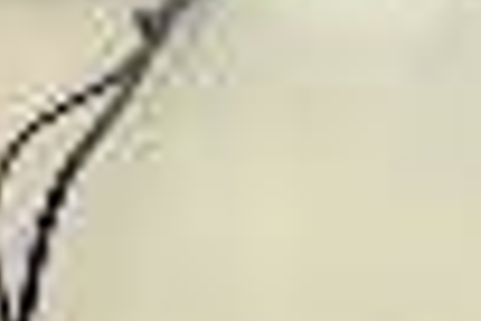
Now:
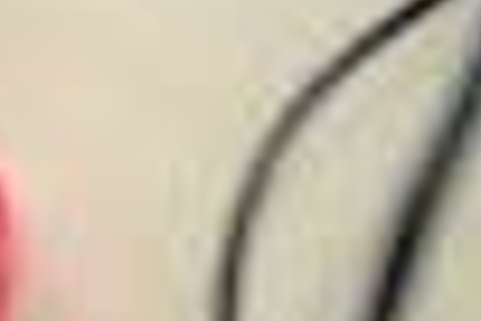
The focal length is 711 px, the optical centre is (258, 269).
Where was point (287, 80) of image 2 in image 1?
[10, 129]
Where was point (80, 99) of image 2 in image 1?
out of view
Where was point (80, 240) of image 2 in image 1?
out of view
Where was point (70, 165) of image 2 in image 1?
out of view
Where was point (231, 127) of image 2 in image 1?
out of view
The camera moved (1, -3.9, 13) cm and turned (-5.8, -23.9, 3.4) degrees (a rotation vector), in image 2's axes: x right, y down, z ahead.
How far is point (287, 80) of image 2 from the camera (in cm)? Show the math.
Same point in image 1: (10, 129)
Lens distortion: too large to triangulate
Depth by eye ≈ 13.4 cm
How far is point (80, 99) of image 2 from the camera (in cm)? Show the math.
Same point in image 1: out of view, so can't triangulate
Depth by eye ≈ 15.6 cm
